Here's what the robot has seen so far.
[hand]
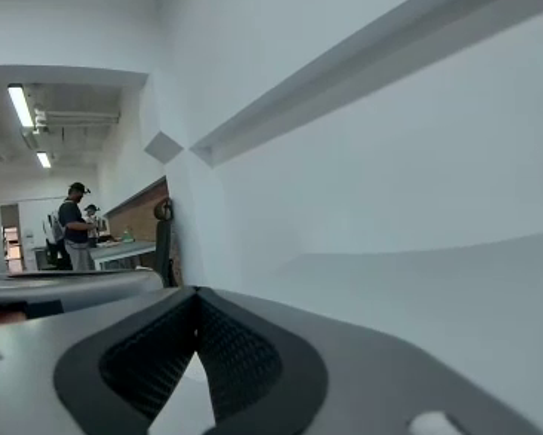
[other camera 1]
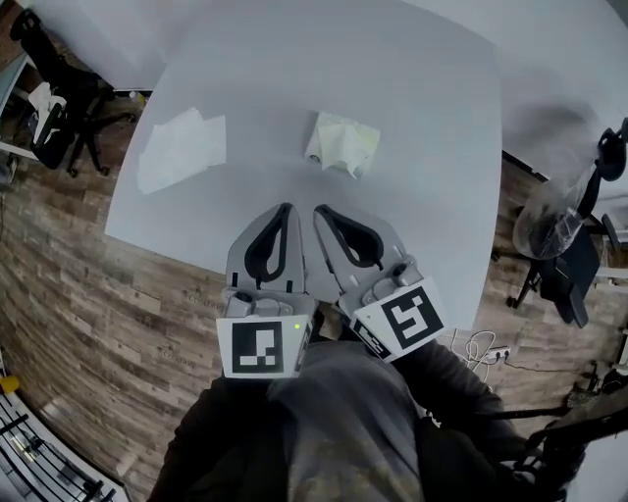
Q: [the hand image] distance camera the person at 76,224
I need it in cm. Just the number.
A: 206.4
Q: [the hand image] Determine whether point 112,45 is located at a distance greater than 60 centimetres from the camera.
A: yep
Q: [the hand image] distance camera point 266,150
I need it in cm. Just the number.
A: 115.6
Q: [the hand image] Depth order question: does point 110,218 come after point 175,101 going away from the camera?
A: yep
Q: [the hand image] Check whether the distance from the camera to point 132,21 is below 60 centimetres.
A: nope
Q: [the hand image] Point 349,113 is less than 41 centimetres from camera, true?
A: nope
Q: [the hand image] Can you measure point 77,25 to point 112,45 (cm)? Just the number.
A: 30.9
